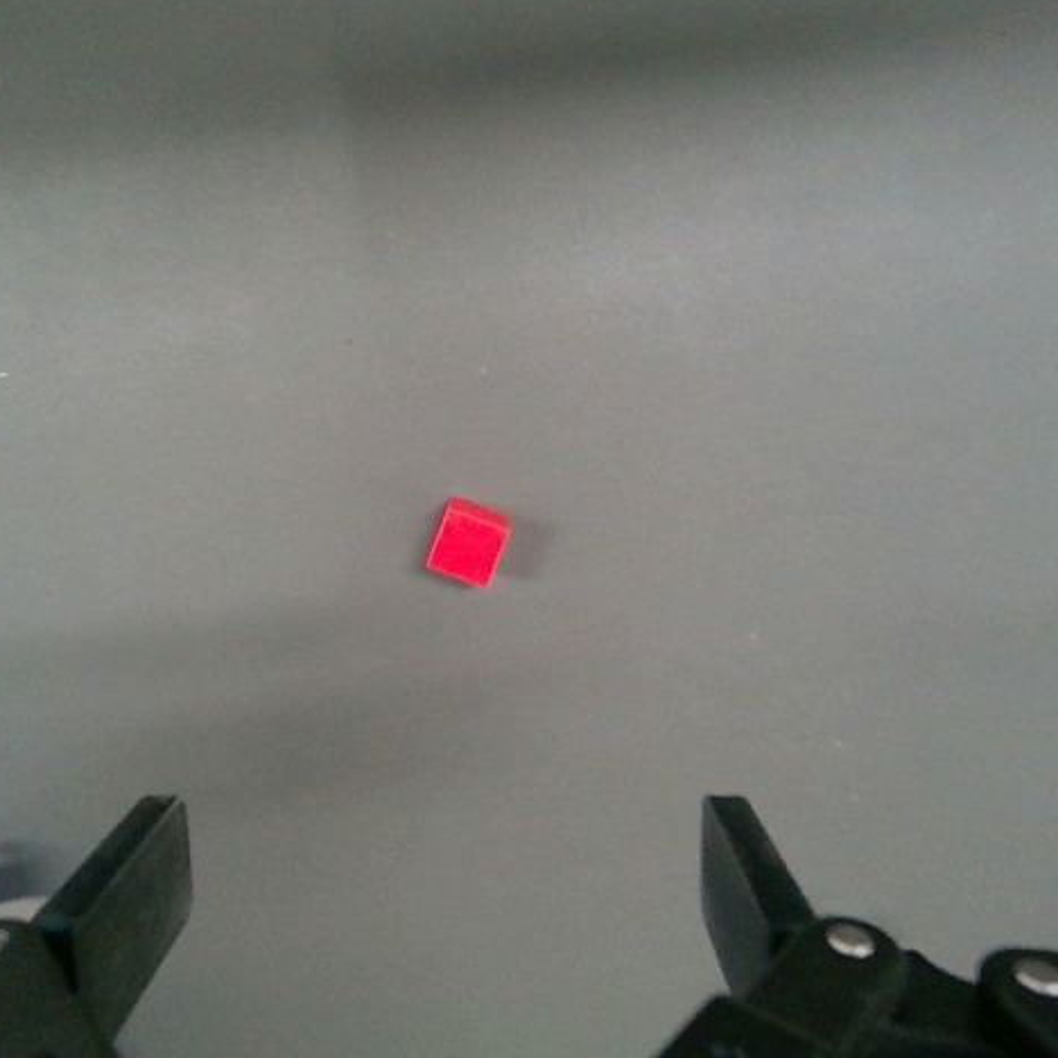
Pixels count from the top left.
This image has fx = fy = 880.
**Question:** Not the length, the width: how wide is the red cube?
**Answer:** Around 3.5 centimeters, I'd say.

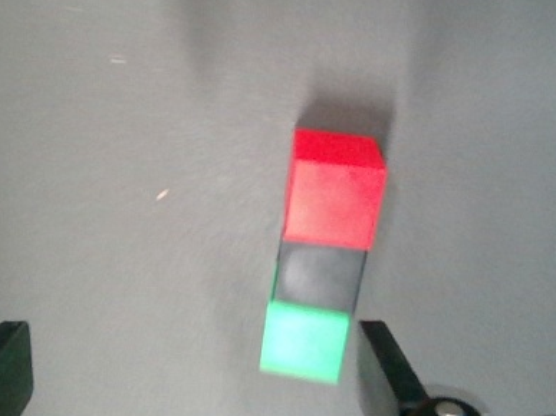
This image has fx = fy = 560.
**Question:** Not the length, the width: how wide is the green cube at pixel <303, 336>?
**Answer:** Around 3.5 centimeters, I'd say.

